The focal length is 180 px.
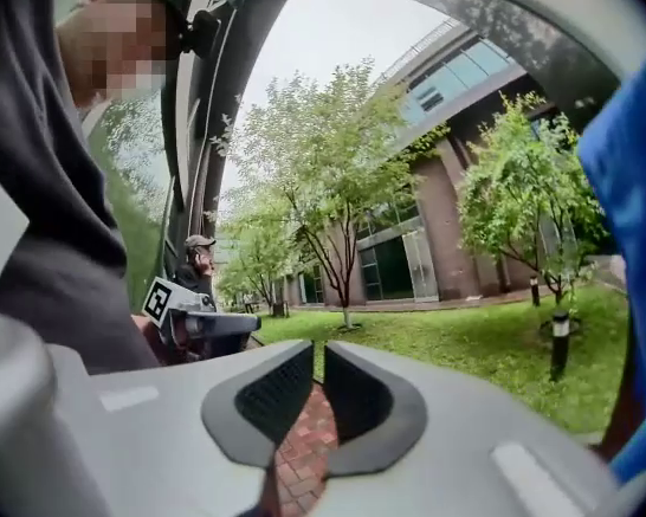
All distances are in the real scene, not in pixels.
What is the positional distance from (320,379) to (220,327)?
2285 millimetres

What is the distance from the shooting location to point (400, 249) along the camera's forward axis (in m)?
6.861

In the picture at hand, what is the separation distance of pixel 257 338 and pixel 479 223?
536.7 cm

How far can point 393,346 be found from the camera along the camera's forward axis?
8.686ft

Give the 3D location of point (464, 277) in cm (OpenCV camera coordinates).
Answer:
(449.1, 61.5, 483.3)

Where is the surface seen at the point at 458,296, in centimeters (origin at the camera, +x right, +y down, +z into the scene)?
(439.0, 123.9, 495.9)

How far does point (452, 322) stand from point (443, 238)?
348.6cm

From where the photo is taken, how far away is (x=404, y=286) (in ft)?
22.096

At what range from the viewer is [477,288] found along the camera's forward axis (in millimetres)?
4466

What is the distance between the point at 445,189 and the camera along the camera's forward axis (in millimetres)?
5246

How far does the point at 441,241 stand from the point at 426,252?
68.0 centimetres

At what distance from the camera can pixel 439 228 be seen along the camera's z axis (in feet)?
18.168

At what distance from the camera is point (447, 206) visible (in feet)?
17.188

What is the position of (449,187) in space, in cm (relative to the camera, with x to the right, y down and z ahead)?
(430.0, -239.9, 513.1)

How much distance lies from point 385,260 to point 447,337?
531.9cm

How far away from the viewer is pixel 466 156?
448.7cm

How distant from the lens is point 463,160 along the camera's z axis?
4.602 meters
